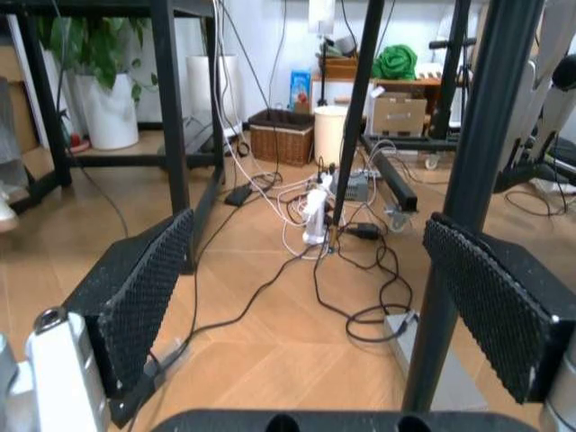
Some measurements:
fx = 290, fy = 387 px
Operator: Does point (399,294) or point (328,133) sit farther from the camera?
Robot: point (328,133)
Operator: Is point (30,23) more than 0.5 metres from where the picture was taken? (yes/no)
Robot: Yes
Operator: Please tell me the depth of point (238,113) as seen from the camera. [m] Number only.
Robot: 2.34
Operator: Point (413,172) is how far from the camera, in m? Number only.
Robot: 1.88
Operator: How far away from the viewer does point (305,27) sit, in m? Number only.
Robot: 2.36
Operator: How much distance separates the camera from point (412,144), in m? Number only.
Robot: 1.87
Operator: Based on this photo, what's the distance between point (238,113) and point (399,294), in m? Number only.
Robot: 1.75
